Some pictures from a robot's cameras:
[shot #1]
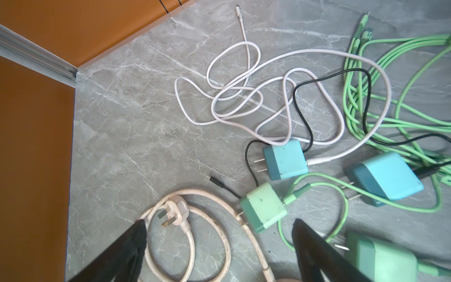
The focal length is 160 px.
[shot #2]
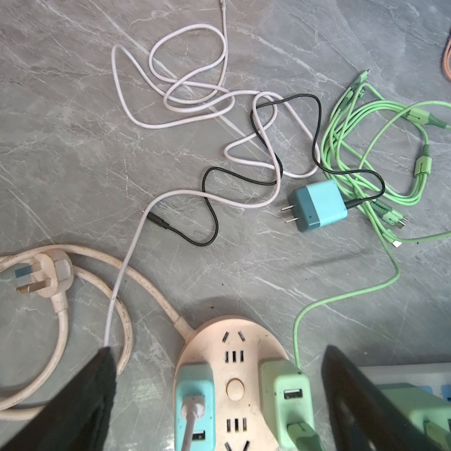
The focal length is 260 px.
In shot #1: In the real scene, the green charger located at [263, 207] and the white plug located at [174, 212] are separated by 0.125 m, point to point.
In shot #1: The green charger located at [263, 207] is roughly 0.045 m across.
